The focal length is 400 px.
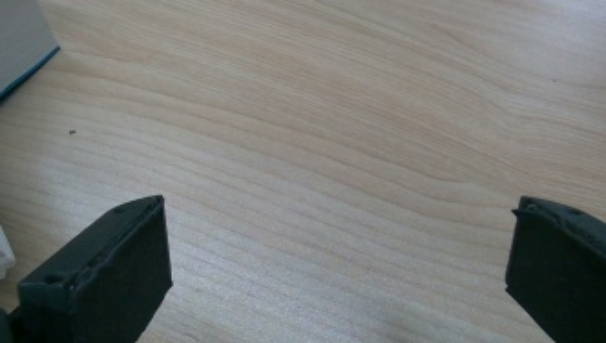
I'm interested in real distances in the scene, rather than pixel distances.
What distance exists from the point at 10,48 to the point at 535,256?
0.204m

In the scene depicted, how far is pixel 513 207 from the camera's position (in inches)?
6.27

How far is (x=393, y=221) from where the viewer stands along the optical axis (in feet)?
0.501

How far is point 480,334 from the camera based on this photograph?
5.17 inches

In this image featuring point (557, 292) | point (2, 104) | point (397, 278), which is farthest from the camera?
point (2, 104)

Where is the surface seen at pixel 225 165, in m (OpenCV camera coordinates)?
(-0.032, -0.003, 0.163)

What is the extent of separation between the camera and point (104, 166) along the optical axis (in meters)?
0.159

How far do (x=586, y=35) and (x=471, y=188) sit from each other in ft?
0.443

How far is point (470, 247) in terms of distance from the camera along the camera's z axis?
0.149 metres

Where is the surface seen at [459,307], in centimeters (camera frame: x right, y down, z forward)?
(5.4, 4.7, 13.6)

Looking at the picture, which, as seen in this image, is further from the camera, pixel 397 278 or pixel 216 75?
pixel 216 75

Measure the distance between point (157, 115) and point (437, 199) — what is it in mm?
124

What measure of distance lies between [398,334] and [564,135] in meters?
0.124

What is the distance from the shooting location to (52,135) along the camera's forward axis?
0.166 metres

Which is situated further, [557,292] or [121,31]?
[121,31]

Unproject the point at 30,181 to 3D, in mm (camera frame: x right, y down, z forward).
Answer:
(-106, 4, 153)

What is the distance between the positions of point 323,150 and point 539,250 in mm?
99

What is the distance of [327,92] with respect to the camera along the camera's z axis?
18.8 cm

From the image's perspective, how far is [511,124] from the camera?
0.183m

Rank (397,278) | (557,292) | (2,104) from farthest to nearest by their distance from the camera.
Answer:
1. (2,104)
2. (397,278)
3. (557,292)

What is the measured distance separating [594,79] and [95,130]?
24.1 centimetres

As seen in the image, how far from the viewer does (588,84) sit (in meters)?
0.201

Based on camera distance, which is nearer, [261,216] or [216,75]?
[261,216]
